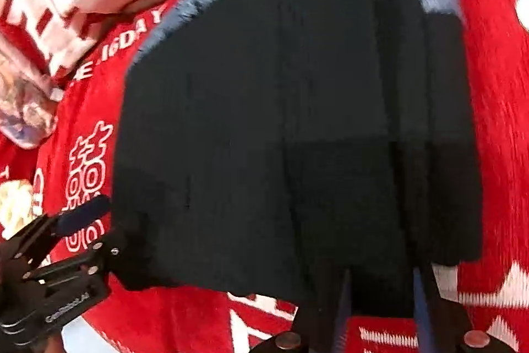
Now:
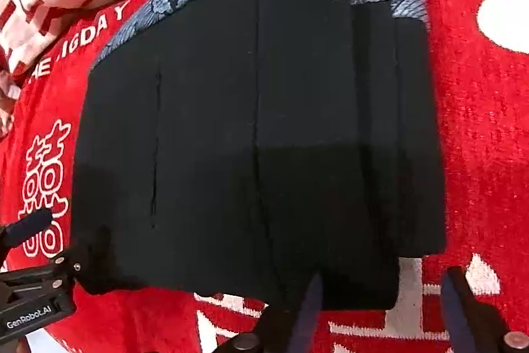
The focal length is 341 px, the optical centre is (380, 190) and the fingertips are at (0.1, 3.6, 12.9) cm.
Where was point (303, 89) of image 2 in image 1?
[328, 86]
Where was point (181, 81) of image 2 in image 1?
[211, 81]
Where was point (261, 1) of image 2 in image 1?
out of view
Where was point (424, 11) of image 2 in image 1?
[457, 4]
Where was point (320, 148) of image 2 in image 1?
[345, 148]
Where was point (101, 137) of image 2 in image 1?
[136, 137]
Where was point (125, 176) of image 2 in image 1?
[160, 174]
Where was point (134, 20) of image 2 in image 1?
[163, 23]
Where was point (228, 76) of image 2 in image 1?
[254, 76]
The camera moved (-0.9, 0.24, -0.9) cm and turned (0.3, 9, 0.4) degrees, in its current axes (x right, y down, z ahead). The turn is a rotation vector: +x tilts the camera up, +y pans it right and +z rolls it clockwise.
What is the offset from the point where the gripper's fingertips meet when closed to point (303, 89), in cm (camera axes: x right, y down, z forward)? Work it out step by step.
Match in image 1: (328, 86)
Lens distortion: small
Corrected for the turn = (328, 86) rotated by (-0.3, -9, -0.4) degrees = (271, 85)
Disparity in x = 271 - 303 = -32 px
Pixels from centre = 271 - 380 = -109 px
Depth = (focal length · move right - pixels from centre · move ahead) / disparity = (341 · (-0.9) - (-109) · (-0.9)) / (-32) = (-306.9 - 98.1) / (-32) = -405 / (-32) = 12.7 cm
Right of the camera ≈ -3.0 cm
Down from the camera ≈ -4.0 cm
From the fingertips = (right, down, depth) - fingertips = (-3.0, -4.0, 12.7) - (0.1, 3.6, 12.9) = (-3.1, -7.6, -0.2) cm
Would the fingertips close on that exact spot? no
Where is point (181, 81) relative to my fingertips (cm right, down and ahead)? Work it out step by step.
Match in image 1: (211, 81)
Lens distortion: too large to triangulate
Estimated depth ≈ 14.1 cm
Right of the camera ≈ -9.8 cm
Down from the camera ≈ -5.4 cm
From the fingertips = (right, down, depth) - fingertips = (-9.8, -5.4, 14.1) - (0.1, 3.6, 12.9) = (-9.9, -9.0, 1.2) cm
Would the fingertips close on that exact spot? no
